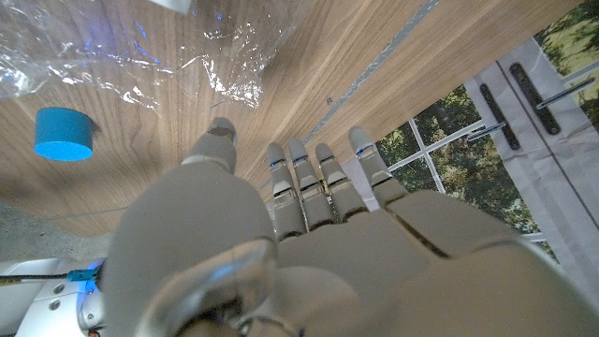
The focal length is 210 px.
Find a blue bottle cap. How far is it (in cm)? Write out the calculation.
Location: (64, 133)
Opposite edges: (64, 160), (66, 107)
Apparent span = sqrt((66 - 64)^2 + (160 - 107)^2) = 53 px
True span ≈ 5.0 cm
Depth = focal length * true span / apparent span = 210 * 5.0 / 53 = 19.8 cm
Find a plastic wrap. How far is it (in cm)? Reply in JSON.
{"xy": [111, 56], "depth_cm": 17.4}
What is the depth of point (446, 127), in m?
0.442
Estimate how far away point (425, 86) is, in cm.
38.0
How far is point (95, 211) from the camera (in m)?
0.449
